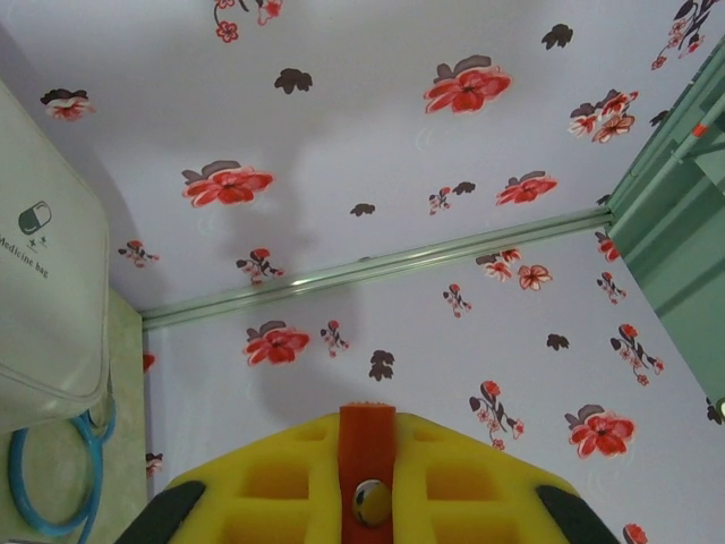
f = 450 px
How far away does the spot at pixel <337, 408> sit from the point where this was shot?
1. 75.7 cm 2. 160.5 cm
1
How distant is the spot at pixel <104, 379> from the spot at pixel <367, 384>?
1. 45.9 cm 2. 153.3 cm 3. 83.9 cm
1
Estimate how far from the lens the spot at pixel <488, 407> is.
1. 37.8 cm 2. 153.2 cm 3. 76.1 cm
3
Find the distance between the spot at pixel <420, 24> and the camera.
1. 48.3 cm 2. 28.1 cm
1
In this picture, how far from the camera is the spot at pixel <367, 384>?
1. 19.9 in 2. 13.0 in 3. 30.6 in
3
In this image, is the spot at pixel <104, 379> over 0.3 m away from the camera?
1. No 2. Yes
2
